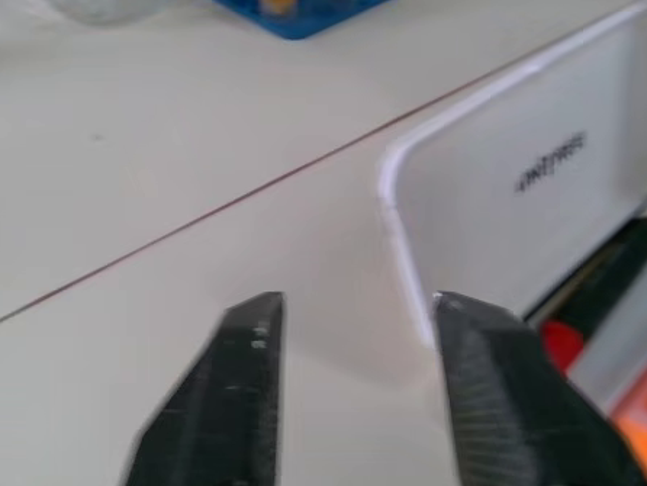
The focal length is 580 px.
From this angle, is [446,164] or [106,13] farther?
[106,13]

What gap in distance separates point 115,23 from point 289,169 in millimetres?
201

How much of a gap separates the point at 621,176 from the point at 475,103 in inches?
4.65

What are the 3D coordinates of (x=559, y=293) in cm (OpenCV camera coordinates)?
(10.3, 2.2, 25.4)

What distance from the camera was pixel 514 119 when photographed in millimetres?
233

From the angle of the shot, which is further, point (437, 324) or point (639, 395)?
point (639, 395)

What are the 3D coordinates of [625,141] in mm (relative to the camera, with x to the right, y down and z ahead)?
(148, -50, 287)

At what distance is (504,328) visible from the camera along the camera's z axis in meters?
0.083

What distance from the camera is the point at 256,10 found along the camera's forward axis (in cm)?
43.5

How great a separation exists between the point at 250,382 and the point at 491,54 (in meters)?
0.402

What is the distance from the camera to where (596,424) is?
6.8cm

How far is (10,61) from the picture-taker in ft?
1.247

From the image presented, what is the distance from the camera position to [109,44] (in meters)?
0.402

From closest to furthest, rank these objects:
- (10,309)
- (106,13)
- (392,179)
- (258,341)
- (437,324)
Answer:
(258,341) → (437,324) → (392,179) → (10,309) → (106,13)

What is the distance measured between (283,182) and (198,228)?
0.055 metres

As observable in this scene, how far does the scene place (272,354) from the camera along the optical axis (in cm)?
7.9

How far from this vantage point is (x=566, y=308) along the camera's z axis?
0.803 ft

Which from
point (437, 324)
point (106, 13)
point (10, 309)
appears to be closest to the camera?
point (437, 324)

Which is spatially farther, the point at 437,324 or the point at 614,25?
the point at 614,25

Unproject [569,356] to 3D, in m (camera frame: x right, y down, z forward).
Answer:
(0.098, 0.045, 0.230)

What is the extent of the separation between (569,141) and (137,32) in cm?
30.8

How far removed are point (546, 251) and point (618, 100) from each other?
0.085 meters

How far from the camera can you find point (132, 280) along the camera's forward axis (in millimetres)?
264
